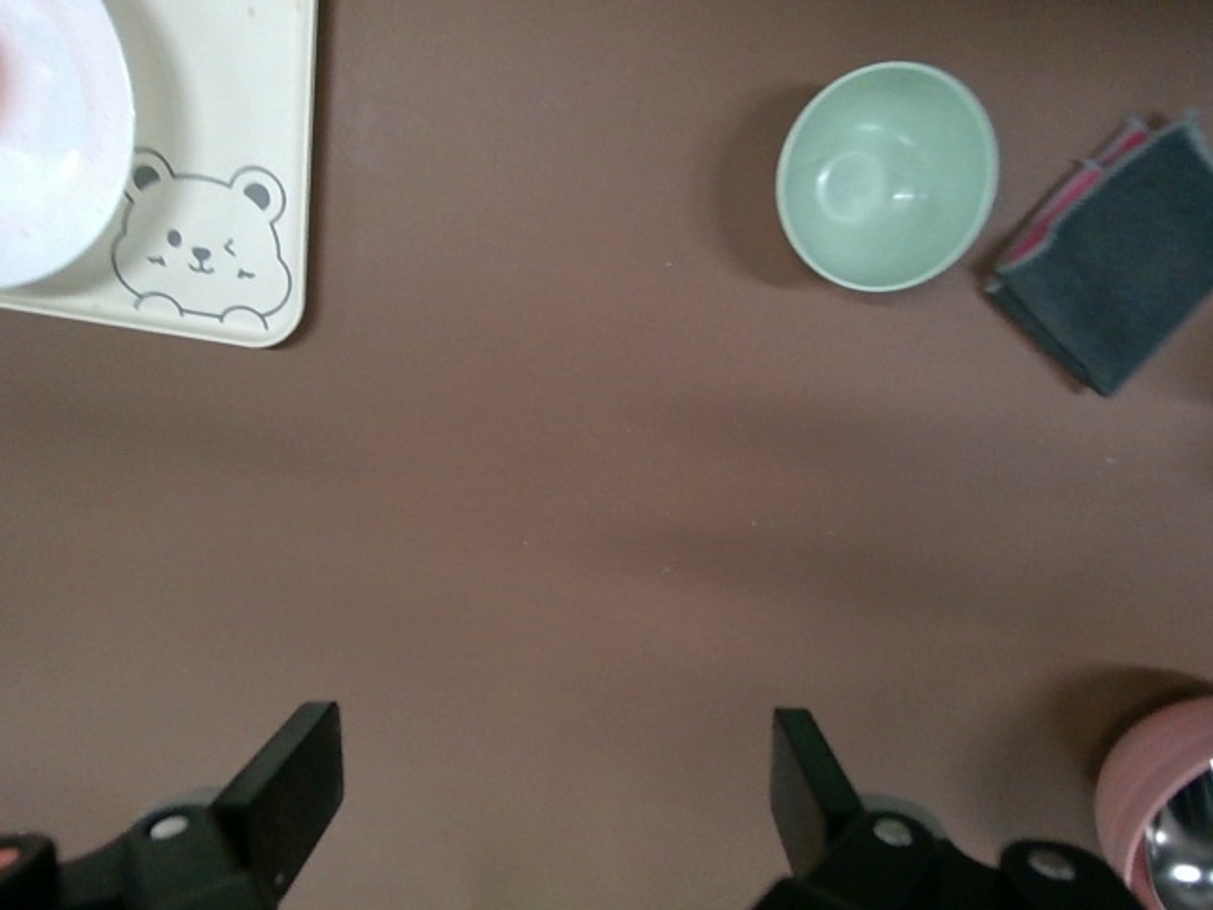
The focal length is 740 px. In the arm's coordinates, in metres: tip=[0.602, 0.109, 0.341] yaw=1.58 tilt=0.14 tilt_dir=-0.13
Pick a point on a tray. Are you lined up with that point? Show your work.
Tray: at (199, 256)
Going straight down, the gripper lands at: (599, 418)
Error right in the picture ≈ -0.254 m
Error up in the picture ≈ 0.108 m
Picture right, in the arm's axes = (cos(yaw), sin(yaw)) = (cos(1.58), sin(1.58)) = (-0.009, 1.000)
Picture up, in the arm's axes = (-sin(yaw), cos(yaw)) = (-1.000, -0.009)
Move = error right · picture right + error up · picture up = -0.254 · (-0.009, 1.000) + 0.108 · (-1.000, -0.009) = (-0.106, -0.255) m
Goal = tip + move = (0.602, 0.109) + (-0.106, -0.255) = (0.496, -0.146) m
Distance to move = √((-0.106)² + (-0.255)²) = 0.276 m
Lined up (within 0.02 m)? 0.276 ≥ 0.02, so no
